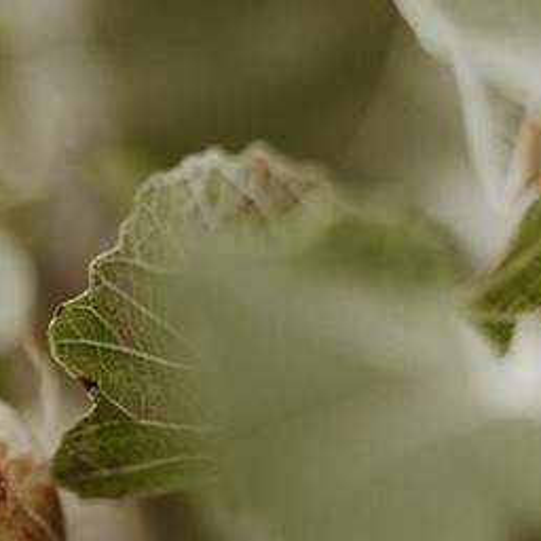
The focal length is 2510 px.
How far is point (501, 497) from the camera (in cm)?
22.1
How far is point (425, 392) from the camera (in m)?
0.228
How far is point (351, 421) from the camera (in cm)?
22.5
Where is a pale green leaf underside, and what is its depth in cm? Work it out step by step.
Position in the image: (153, 324)
Endpoints: (56, 463), (318, 172)
Size in the image = √((318 − 56)² + (463 − 172)²) = 392 px
Real size ≈ 5.1 cm
Distance = focal length × real size / size in the image = 2510 × 5.1 / 392 = 32.7 cm
